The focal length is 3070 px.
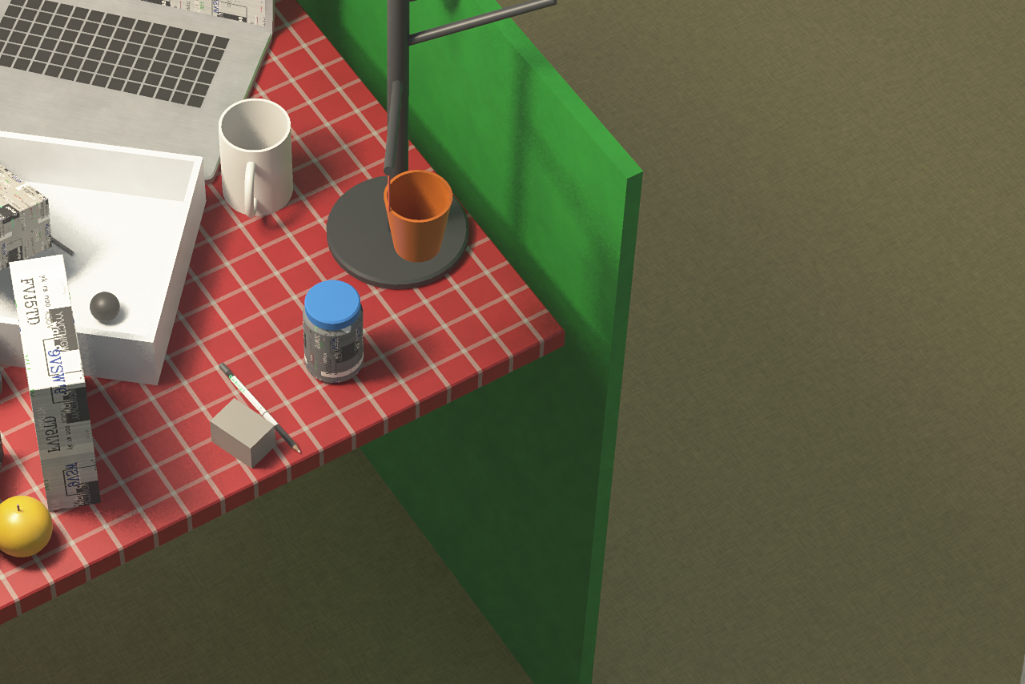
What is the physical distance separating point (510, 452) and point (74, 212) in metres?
0.69

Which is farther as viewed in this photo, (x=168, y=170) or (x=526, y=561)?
(x=526, y=561)

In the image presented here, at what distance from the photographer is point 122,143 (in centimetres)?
345.8

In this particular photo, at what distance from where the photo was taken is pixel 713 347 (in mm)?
4476

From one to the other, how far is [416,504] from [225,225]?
91.7cm

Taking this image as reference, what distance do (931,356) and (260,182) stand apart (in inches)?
56.46

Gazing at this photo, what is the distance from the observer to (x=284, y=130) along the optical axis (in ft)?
11.12

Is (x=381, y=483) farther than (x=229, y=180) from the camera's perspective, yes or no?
Yes

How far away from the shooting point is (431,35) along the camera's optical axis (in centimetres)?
314.1

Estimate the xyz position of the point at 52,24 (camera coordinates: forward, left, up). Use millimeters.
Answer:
(3565, 535, 369)

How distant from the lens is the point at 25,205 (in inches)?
127.53

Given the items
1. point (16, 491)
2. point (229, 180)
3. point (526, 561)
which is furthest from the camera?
point (526, 561)

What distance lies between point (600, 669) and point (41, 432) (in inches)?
50.37

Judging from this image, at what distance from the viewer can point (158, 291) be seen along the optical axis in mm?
3342

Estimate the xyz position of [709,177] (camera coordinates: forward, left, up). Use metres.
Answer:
(4.675, -0.301, 0.251)

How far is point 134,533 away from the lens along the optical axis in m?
3.15

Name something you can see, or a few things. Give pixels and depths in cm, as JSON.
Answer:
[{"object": "ball", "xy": [104, 306], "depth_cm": 329.0}, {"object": "laptop", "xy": [130, 70], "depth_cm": 352.6}]

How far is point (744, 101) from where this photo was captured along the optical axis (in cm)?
477.2
